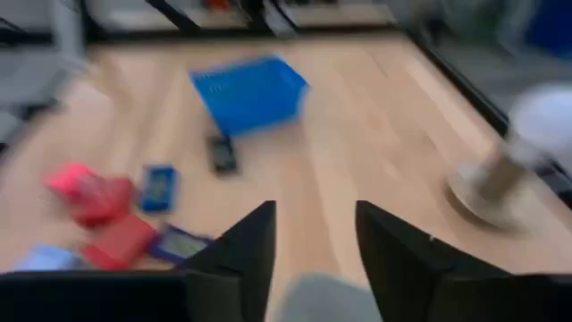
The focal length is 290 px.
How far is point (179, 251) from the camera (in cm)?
29.2
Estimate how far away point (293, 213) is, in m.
0.345
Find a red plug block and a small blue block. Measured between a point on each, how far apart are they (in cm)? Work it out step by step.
Red plug block: pixel (116, 249), depth ≈ 27.6 cm
Small blue block: pixel (159, 188), depth ≈ 34.9 cm
Difference across the image ≈ 5.3 cm
Depth difference = 34.9 - 27.6 = 7.3 cm
Total distance = √(difference across the image² + depth difference²) = √(5.3² + 7.3²) = 9.0 cm
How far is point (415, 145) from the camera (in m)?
0.429
